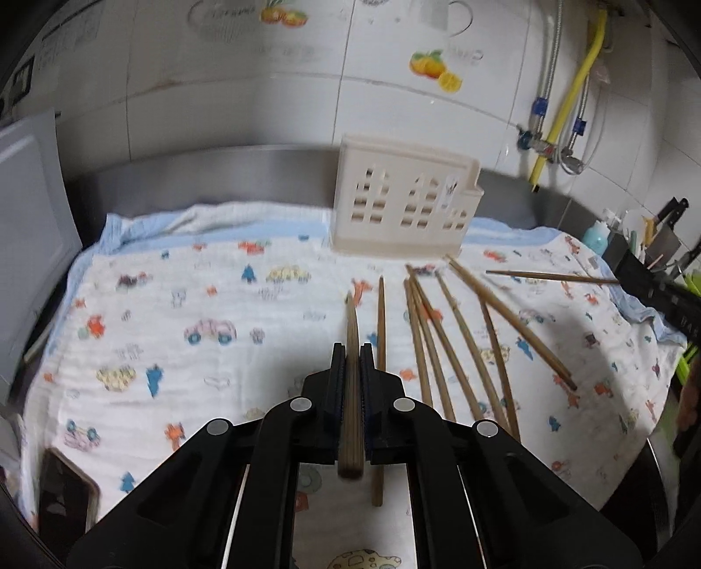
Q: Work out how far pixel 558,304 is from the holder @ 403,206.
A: 29.4cm
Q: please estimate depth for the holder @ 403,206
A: 31.1cm
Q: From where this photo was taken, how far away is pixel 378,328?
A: 25.9cm
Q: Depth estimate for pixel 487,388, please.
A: 21.6cm
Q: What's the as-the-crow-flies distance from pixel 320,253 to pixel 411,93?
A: 28.9cm
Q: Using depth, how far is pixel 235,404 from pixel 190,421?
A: 4.1cm
